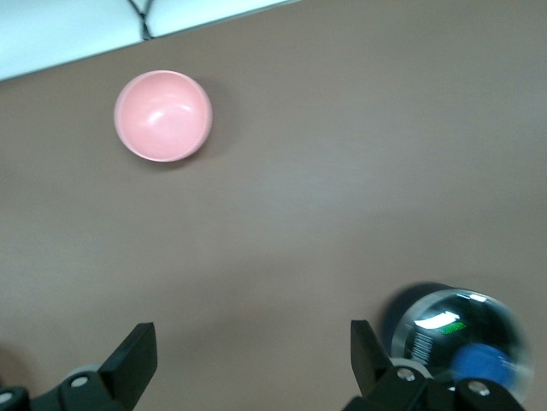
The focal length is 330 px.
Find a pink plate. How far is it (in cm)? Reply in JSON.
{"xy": [162, 111], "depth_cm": 51.1}
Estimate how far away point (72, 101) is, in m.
0.534
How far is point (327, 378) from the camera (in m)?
0.509
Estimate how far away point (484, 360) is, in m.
0.393
